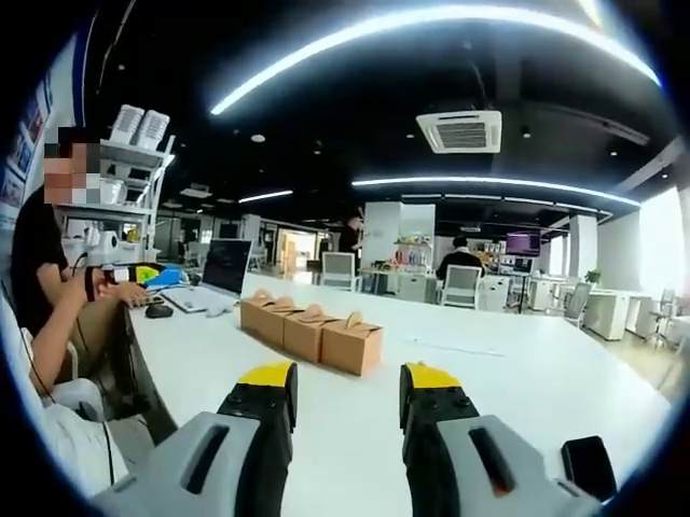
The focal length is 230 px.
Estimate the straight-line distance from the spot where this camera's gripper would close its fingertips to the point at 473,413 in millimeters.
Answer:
76

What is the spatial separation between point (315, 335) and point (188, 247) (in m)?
5.767

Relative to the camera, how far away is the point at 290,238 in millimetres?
5071

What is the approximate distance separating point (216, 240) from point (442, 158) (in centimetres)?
372.1

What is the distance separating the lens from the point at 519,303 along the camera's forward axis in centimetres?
337.5

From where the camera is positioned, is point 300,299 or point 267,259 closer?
point 300,299

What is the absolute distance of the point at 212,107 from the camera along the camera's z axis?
1.940 meters

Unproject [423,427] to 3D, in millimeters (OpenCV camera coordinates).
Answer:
(26, 61, 61)

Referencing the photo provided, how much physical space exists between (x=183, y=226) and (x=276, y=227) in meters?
2.625

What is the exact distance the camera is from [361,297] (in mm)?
1209

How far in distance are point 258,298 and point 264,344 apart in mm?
144

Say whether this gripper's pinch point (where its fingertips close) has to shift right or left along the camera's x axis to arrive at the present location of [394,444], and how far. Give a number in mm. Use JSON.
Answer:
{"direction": "right", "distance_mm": 47}

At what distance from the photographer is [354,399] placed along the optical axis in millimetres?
323

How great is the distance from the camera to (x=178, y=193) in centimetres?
439.5

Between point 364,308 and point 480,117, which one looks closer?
point 364,308

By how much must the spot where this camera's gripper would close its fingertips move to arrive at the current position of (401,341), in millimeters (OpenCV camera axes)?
(136, 183, 467)

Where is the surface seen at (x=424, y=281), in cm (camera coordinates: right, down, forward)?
(112.9, 36.4, 326.4)

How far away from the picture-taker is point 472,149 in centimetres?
232.6

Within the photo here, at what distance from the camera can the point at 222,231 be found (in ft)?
16.732

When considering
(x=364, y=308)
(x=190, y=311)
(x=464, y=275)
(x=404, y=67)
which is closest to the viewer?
(x=190, y=311)

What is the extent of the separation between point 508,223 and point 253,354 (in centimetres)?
608.7

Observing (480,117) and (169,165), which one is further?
(169,165)

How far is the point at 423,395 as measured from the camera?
82 mm

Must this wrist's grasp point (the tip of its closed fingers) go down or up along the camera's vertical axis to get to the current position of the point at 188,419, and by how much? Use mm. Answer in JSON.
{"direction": "down", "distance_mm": 165}

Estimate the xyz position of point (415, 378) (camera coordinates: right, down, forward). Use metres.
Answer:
(0.033, 0.060, 0.098)

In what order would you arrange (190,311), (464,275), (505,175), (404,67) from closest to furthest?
(190,311) < (404,67) < (464,275) < (505,175)

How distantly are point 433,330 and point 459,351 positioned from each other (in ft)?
0.629
